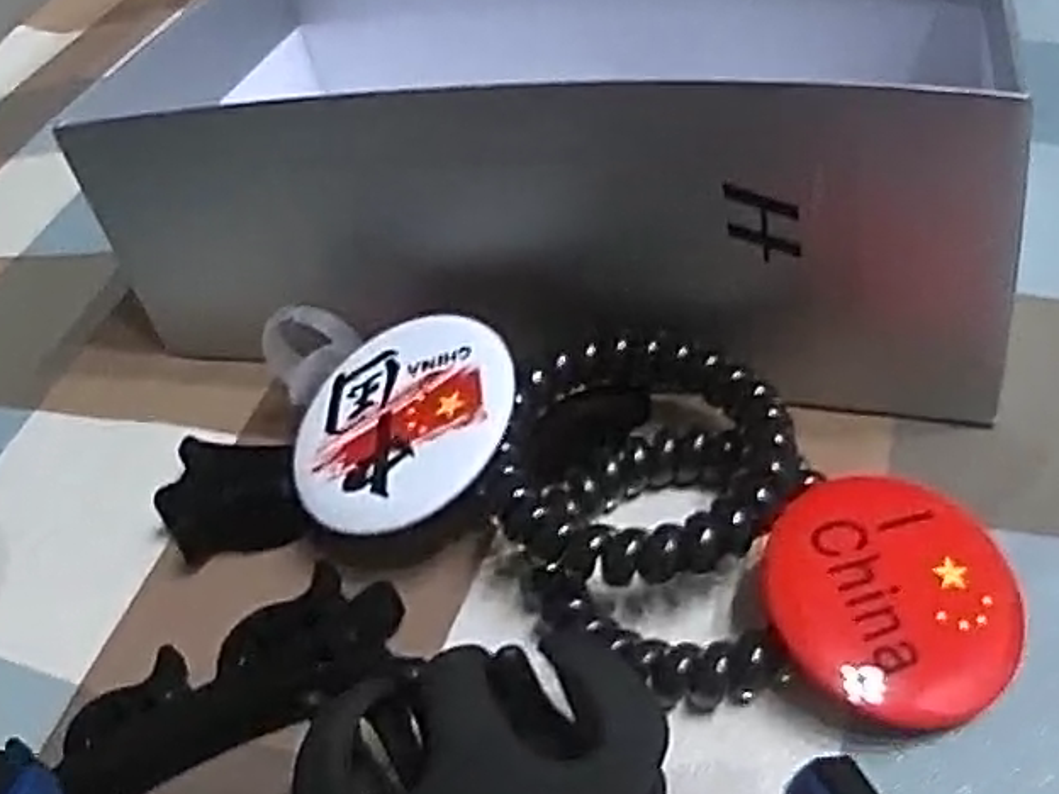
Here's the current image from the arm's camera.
[request] If the white badge at (389, 428) were pulled directly toward the red badge at (891, 599), would it move to the left or right in the image?
[reply] right
[request] After rotating this photo by 360 degrees, is the white badge at (389, 428) to the left or right of the red badge at (891, 599)?
[reply] left
